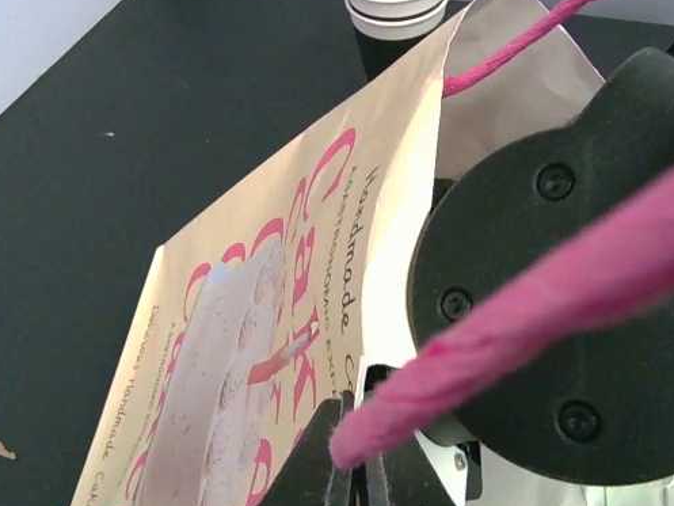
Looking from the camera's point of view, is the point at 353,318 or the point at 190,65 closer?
the point at 353,318

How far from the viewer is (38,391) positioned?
404 mm

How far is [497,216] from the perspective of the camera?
9.4cm

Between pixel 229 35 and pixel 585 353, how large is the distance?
2.124 ft

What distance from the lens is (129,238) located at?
477mm

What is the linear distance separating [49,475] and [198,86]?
406 mm

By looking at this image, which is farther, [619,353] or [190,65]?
[190,65]

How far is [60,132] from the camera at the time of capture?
0.576 meters

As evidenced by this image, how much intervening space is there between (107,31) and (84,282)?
393 millimetres

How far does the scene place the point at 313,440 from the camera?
74 mm

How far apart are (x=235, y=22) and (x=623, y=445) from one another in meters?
0.679

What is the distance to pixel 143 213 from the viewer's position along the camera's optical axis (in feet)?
1.615

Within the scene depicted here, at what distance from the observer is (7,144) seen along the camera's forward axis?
1.895ft

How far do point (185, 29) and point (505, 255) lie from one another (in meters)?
0.672

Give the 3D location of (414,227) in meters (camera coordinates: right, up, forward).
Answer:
(0.018, 0.006, 0.120)

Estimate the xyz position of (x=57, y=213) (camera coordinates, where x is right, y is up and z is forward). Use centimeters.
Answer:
(-26.4, 3.7, 50.7)

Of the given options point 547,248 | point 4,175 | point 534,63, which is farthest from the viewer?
point 4,175

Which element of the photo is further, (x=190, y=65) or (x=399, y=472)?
(x=190, y=65)

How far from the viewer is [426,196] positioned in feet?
0.400

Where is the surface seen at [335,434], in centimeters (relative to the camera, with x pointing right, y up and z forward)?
(0.0, -2.6, 7.5)

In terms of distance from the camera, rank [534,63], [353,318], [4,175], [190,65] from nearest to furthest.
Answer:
[353,318] → [534,63] → [4,175] → [190,65]

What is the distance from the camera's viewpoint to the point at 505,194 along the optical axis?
3.66 inches

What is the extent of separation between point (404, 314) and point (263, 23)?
2.028ft
